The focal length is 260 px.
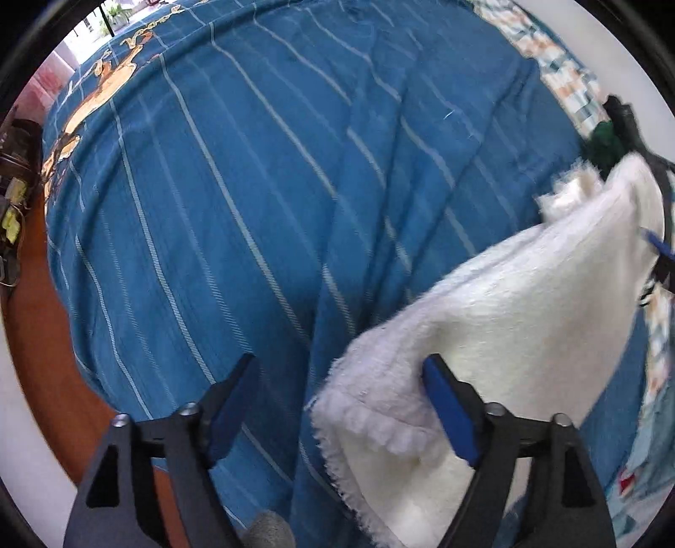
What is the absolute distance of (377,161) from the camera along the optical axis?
0.189 meters

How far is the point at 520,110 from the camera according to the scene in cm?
23.3

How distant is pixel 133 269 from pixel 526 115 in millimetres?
500

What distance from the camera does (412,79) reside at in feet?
0.673

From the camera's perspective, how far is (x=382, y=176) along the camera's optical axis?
0.188 metres

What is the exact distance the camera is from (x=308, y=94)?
0.615 ft

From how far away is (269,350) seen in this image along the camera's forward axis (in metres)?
0.174

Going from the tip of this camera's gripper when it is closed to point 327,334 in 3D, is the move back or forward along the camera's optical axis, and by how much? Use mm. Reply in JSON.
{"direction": "forward", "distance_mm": 40}

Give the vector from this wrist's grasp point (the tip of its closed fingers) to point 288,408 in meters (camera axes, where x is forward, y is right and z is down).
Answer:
(0.040, -0.036, 0.054)

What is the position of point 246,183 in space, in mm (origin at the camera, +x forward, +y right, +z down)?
(177, -69, -77)

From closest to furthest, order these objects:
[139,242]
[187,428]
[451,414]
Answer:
1. [187,428]
2. [451,414]
3. [139,242]

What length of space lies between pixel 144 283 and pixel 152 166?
10.4 cm

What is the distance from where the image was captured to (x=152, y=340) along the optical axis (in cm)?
16.0

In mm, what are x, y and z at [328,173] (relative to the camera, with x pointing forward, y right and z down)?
(186, -7, -87)

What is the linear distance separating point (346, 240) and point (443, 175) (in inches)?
4.34

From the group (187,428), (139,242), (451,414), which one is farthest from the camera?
(139,242)

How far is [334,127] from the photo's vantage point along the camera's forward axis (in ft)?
0.621

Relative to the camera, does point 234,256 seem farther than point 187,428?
Yes

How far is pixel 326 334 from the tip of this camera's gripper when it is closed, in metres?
0.041

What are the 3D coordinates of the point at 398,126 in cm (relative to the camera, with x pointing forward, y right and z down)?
(19.7, 5.4, -14.4)

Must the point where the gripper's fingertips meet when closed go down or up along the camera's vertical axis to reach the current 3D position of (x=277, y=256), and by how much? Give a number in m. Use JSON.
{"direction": "up", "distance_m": 0.056}

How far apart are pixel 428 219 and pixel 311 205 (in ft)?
0.304

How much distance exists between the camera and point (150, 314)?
0.530 feet

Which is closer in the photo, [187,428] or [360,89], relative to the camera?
[187,428]

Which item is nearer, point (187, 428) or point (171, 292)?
point (187, 428)

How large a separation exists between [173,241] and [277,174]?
0.313ft

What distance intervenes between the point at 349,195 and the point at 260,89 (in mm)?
142
